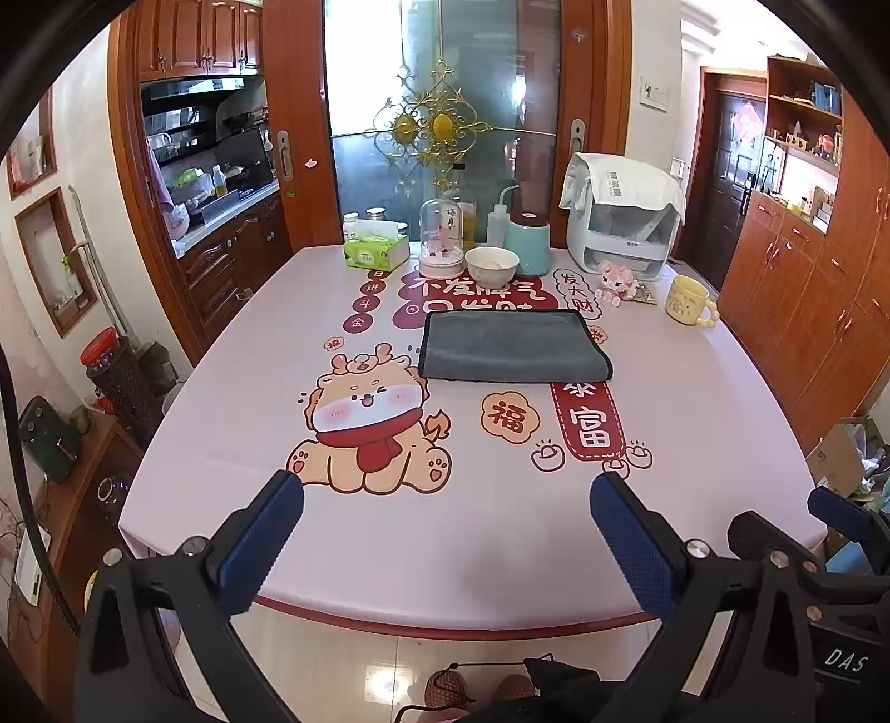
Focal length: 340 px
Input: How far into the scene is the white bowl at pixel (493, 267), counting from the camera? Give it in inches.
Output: ~27in
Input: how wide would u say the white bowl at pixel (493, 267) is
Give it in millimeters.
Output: ~97mm
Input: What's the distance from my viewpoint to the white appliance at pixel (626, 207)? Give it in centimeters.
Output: ~61cm
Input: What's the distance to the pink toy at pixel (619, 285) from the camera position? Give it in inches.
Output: ~25in
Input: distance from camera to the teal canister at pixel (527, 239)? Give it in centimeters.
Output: ~68cm
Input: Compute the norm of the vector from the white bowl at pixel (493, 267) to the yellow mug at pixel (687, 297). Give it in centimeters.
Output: ~43cm
